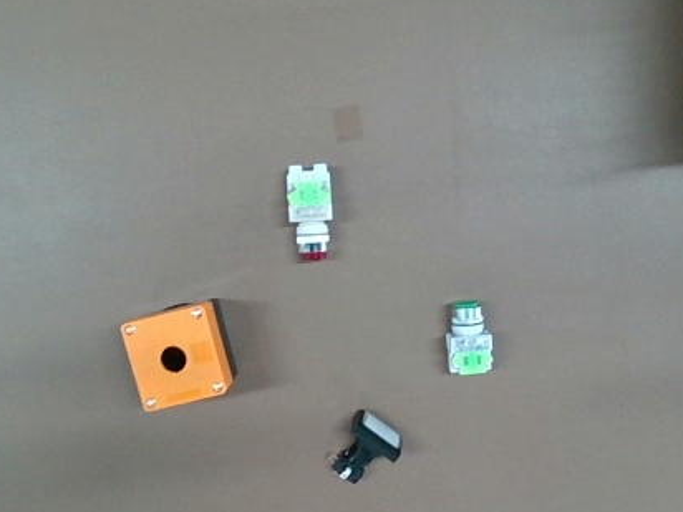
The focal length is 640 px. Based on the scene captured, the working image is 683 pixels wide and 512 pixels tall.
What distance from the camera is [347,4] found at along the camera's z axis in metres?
0.577

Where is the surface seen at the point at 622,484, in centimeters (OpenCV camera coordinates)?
(27.2, 22.1, 59.7)

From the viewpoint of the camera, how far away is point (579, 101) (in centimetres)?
58.1

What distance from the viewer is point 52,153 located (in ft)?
1.910

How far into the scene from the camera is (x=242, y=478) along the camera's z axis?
59.6cm

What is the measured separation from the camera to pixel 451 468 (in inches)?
23.48

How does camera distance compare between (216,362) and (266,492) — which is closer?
(216,362)

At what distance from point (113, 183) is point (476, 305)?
0.342m

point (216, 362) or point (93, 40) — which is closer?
point (216, 362)

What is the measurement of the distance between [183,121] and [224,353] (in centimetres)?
20.9

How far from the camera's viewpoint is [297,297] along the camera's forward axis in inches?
23.18

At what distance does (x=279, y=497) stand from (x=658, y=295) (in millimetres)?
405

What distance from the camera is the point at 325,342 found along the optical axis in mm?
591

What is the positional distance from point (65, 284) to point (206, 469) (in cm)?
21.5

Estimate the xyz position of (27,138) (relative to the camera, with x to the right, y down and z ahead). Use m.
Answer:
(-0.278, -0.103, 0.582)

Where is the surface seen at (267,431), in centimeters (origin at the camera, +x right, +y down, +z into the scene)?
(-6.9, 16.5, 59.5)

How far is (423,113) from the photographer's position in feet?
1.908

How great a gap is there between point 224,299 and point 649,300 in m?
0.393

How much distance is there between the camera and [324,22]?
22.74 inches

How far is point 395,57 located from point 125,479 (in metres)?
0.462

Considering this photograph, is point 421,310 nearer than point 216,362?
No
